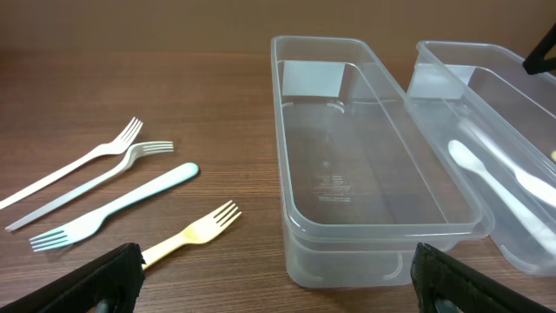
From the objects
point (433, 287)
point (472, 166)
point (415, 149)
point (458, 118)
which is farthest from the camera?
point (458, 118)

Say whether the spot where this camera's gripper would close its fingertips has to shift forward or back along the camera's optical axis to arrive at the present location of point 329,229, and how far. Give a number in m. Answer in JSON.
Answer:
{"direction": "forward", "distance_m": 0.076}

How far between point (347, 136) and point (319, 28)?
286 mm

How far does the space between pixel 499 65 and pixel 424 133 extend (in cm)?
28.3

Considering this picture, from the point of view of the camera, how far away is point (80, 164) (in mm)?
316

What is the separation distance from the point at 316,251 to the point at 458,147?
28.2cm

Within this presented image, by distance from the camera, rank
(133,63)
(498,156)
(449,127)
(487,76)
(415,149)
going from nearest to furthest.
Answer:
(415,149) → (498,156) → (449,127) → (487,76) → (133,63)

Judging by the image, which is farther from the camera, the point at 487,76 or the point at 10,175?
the point at 487,76

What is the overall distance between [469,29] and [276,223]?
1.979 feet

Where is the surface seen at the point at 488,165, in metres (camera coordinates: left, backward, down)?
(-0.241, -0.321, 0.009)

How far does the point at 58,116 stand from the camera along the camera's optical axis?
0.386 meters

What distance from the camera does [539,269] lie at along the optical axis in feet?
0.805

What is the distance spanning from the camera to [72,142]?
348 millimetres

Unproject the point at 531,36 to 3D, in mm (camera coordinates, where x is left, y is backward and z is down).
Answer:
(-544, -604, -262)

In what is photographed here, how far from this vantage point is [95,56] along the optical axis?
530mm

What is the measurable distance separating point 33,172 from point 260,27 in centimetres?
43.1

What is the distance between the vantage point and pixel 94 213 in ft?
0.867

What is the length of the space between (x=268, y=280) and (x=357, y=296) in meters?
0.074

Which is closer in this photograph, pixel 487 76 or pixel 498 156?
pixel 498 156

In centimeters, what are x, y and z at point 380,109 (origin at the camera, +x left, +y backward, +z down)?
(-12.7, -35.5, -6.1)

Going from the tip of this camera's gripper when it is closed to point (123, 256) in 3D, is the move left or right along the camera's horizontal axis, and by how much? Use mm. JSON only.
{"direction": "left", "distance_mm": 46}

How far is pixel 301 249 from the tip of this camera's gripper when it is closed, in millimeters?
102

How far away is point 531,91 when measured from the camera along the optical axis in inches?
14.53

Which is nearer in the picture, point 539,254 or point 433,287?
point 433,287

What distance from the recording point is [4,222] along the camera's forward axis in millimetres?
261

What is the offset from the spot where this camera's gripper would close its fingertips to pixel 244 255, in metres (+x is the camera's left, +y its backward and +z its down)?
(0.030, -0.155, 0.053)

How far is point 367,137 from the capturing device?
1.274ft
